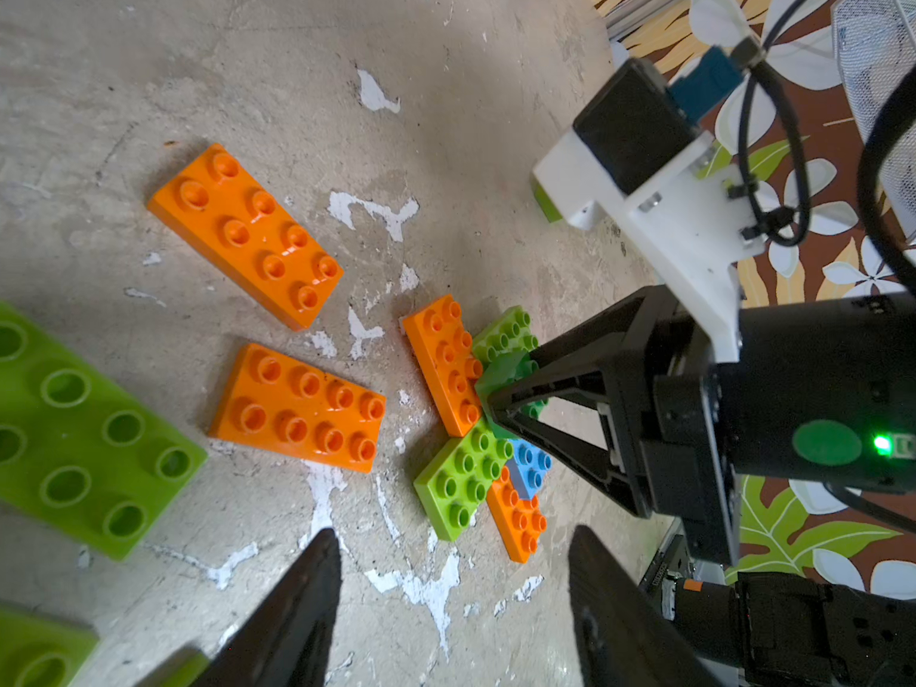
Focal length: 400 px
Q: How do the blue brick @ (530,467) and the loose orange brick @ (298,405) compare, which is closer to the camera?
A: The loose orange brick.
Q: Length of the loose orange brick @ (298,405)?
A: Around 0.064 m.
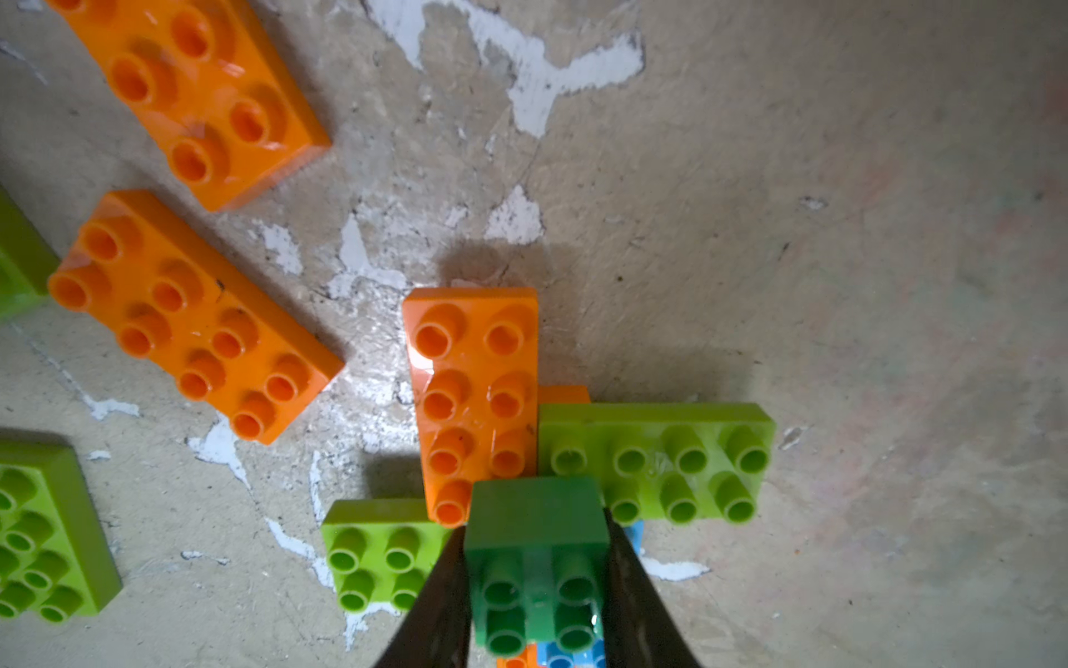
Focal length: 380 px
Q: Length of the lime green blade @ (658,457)?
A: Around 0.061 m.
